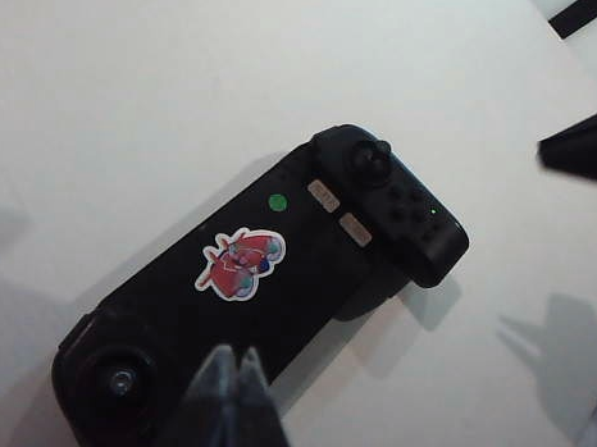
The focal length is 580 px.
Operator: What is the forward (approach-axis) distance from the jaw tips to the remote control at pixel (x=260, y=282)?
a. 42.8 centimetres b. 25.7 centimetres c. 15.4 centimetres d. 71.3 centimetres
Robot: c
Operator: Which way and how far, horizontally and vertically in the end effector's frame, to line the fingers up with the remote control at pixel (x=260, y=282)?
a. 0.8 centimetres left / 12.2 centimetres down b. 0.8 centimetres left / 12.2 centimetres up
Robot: a
